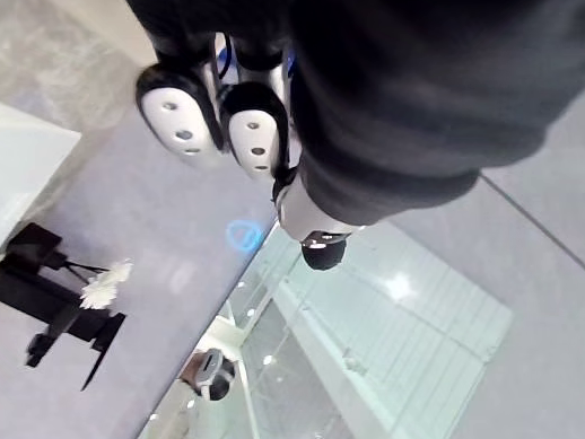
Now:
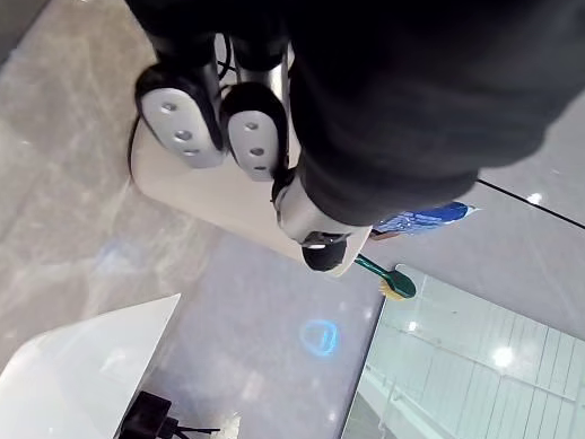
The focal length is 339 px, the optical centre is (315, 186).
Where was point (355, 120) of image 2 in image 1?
on the gripper
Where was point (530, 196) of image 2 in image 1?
hidden
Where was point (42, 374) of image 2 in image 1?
out of view
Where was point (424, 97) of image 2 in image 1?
on the gripper
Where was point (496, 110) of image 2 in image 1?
on the gripper
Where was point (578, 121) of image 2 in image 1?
hidden
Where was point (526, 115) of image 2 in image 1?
on the gripper
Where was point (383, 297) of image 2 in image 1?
hidden
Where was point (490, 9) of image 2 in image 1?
on the gripper
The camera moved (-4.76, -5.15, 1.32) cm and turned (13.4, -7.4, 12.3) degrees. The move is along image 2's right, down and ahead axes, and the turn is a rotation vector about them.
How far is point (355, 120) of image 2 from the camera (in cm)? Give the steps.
Same point in image 1: it moves with the camera, so can't triangulate
Estimated depth ≈ 6.5 cm
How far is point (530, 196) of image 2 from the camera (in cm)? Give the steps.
Same point in image 1: hidden, so can't triangulate
Estimated depth ≈ 67.0 cm
